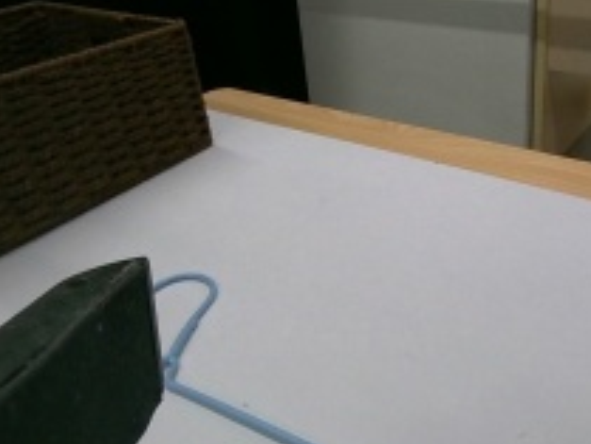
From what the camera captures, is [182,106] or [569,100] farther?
[569,100]

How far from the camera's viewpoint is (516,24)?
56.24 inches

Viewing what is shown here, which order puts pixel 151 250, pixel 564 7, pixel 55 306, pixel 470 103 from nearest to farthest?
pixel 55 306, pixel 151 250, pixel 564 7, pixel 470 103

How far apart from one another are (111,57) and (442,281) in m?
0.33

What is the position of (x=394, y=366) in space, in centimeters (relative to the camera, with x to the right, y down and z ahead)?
(5.4, 7.8, 32.8)

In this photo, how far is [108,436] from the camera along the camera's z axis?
8.1 cm

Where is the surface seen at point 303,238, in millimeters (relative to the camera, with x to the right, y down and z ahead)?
(8, 13, 454)

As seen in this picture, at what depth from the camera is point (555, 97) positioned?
1.53 m

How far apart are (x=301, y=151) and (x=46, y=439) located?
0.53 meters

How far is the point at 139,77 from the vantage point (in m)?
0.55

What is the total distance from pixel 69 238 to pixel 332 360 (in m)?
0.27

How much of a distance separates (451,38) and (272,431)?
1.44 m

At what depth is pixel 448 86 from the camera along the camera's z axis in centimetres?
162.6

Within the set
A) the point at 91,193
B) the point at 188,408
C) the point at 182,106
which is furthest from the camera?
the point at 182,106

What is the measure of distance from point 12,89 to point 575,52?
1.29 m

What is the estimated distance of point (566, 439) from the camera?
26.5 cm

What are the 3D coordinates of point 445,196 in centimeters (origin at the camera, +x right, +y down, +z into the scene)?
(11.8, -2.0, 47.1)

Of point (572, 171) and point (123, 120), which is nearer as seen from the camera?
point (572, 171)

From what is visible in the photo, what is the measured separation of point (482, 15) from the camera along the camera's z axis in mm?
1475

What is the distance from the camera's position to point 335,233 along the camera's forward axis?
1.482 feet

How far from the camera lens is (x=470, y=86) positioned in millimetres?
1583

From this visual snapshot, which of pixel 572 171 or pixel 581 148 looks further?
pixel 581 148
